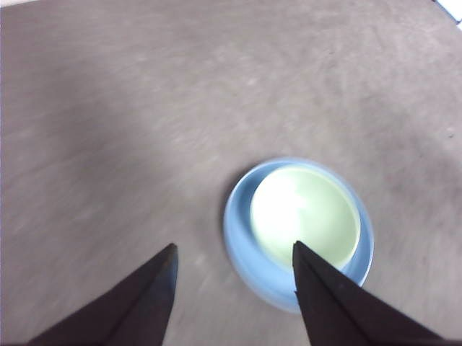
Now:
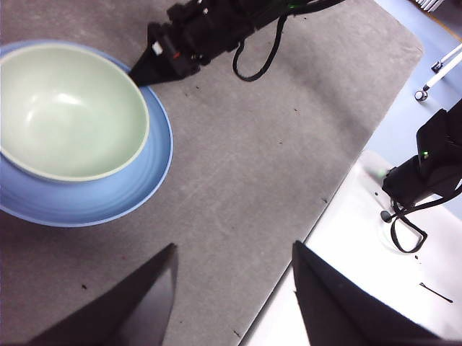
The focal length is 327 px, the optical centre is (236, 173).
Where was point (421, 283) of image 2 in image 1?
out of view
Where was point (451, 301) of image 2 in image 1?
out of view
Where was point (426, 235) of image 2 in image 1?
out of view
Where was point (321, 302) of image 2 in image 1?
on the gripper
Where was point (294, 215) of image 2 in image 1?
out of view
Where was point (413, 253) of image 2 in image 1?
out of view
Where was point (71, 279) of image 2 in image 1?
out of view
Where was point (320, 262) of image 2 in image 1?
on the gripper
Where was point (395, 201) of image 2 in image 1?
out of view
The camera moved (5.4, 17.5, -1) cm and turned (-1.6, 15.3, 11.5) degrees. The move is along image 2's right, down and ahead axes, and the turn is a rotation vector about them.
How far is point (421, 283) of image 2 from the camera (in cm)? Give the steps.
In image 1: out of view, so can't triangulate
Depth ≈ 46.2 cm
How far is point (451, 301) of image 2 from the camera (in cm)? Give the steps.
In image 1: out of view, so can't triangulate
Depth ≈ 46.9 cm
